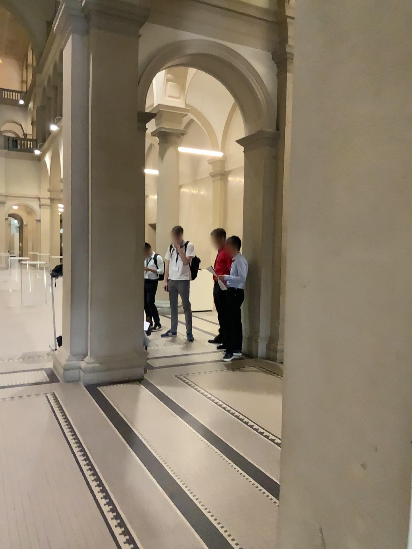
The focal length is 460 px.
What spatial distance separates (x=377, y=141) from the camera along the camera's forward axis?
1.20 metres

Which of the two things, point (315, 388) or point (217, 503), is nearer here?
point (315, 388)

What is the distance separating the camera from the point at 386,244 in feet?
3.88

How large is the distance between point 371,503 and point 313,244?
745mm

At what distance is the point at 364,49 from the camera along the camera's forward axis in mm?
1231

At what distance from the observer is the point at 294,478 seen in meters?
1.51

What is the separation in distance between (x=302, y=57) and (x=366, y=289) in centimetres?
80

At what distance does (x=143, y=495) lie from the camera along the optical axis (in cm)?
283

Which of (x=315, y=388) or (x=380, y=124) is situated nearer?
(x=380, y=124)

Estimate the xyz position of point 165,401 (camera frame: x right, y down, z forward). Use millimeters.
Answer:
(-399, 1326, 4586)

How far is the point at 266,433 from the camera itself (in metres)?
3.78

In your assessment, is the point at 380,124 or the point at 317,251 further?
the point at 317,251

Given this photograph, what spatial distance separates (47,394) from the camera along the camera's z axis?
4.65 meters

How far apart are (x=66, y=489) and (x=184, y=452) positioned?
898mm

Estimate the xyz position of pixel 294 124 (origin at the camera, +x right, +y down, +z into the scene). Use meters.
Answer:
(0.30, -0.48, 1.53)

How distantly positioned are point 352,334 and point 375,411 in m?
0.21

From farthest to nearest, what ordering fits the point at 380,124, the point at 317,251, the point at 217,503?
the point at 217,503 > the point at 317,251 > the point at 380,124

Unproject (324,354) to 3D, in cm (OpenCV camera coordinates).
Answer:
(36, 26, 140)

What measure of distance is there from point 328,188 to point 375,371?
54cm

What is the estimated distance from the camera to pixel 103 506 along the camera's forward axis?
8.84ft

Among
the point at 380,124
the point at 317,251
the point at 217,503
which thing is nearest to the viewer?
the point at 380,124

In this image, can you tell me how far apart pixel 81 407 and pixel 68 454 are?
39.1 inches

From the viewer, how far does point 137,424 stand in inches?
156
